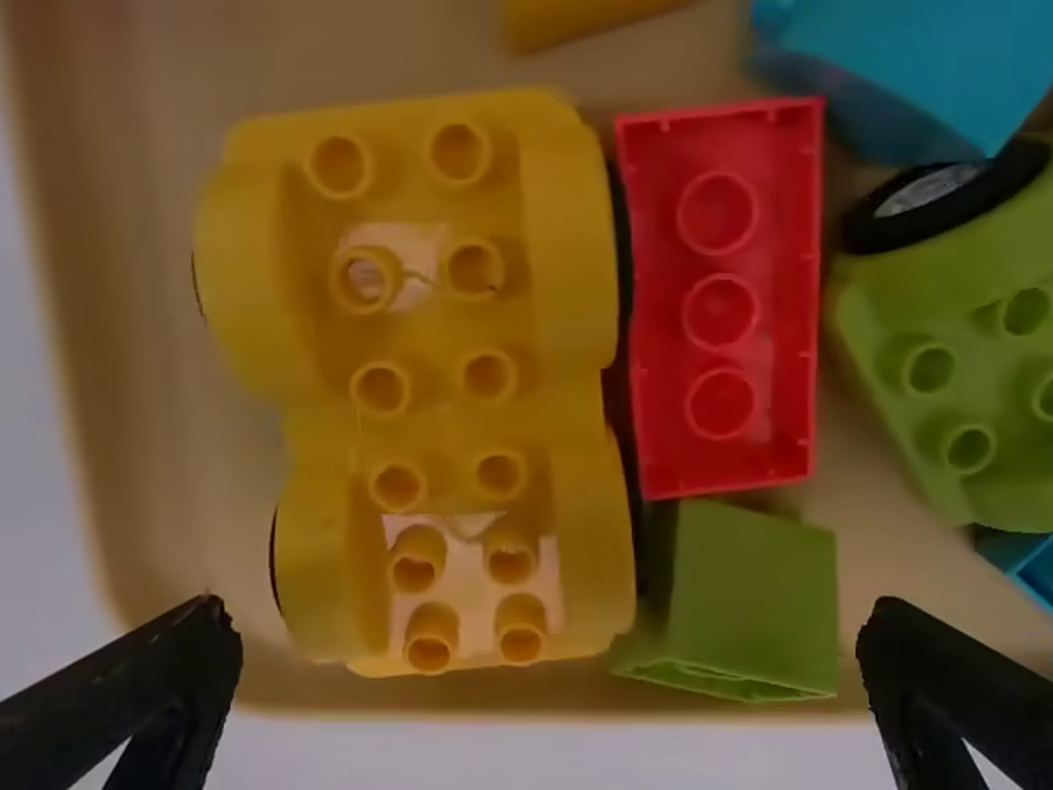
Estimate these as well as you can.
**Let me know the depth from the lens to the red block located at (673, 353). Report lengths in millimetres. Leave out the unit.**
110

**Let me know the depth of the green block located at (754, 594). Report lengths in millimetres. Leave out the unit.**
113

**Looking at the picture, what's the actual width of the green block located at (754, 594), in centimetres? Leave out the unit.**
3

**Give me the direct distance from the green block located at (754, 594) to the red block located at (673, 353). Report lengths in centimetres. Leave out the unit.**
5

